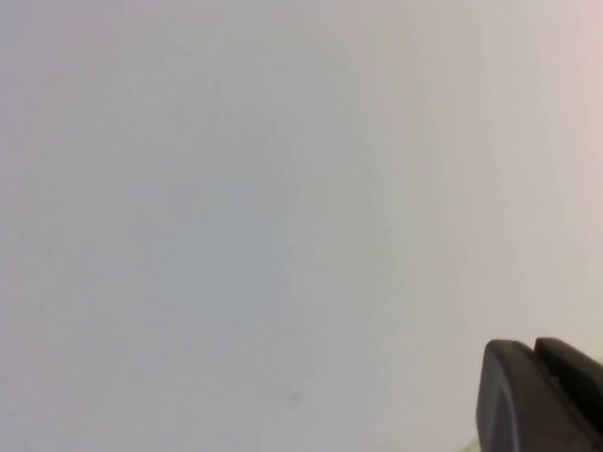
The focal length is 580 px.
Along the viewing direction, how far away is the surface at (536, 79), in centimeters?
It's about 65.4 cm away.
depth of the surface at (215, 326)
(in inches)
About 22.6 in from the camera.
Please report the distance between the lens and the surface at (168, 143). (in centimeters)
51.5 cm from the camera.
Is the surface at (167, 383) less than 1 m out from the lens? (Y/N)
Y.
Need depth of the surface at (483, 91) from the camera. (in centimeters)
Its depth is about 62.9 cm.
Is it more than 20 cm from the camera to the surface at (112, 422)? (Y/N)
Y.
